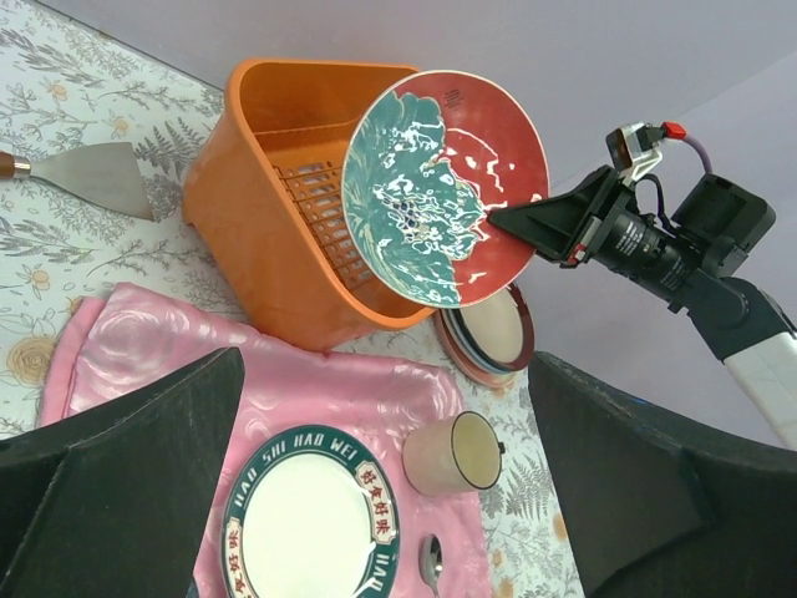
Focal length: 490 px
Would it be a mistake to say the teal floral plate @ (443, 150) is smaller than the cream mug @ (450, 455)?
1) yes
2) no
1)
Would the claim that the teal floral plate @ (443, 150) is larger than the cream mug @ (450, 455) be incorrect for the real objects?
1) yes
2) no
2)
